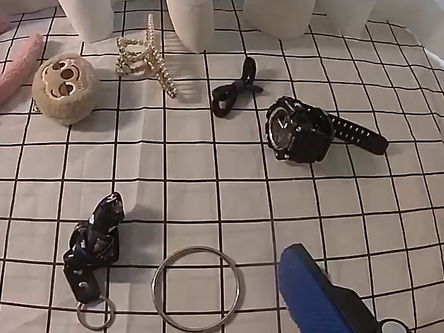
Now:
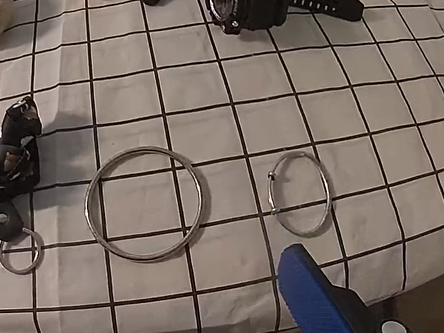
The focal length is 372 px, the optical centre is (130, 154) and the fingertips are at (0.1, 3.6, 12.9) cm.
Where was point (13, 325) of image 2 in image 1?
out of view
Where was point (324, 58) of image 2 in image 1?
[347, 188]
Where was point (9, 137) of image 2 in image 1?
[100, 225]
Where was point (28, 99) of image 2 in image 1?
[116, 194]
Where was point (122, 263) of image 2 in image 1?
[174, 332]
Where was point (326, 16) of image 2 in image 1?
[357, 147]
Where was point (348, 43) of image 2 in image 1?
[369, 175]
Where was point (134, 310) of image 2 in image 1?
out of view
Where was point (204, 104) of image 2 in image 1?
[251, 217]
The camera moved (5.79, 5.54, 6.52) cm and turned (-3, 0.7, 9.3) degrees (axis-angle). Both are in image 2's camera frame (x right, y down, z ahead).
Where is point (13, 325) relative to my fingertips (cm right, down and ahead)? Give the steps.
In image 1: out of view, so can't triangulate
Depth: about 20.3 cm
Right of the camera: about -7.2 cm
Down from the camera: about 10.5 cm
Offset = (right, down, depth) - fingertips = (-7.2, 10.5, 20.3) - (0.1, 3.6, 12.9) = (-7.3, 6.9, 7.4) cm
Between the fingers? no
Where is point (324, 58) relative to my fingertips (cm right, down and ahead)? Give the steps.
In image 1: (347, 188)
Lens distortion: too large to triangulate
Depth: about 25.0 cm
Right of the camera: about 14.8 cm
Down from the camera: about -7.3 cm
Offset = (right, down, depth) - fingertips = (14.8, -7.3, 25.0) - (0.1, 3.6, 12.9) = (14.7, -10.9, 12.1) cm
Between the fingers? no
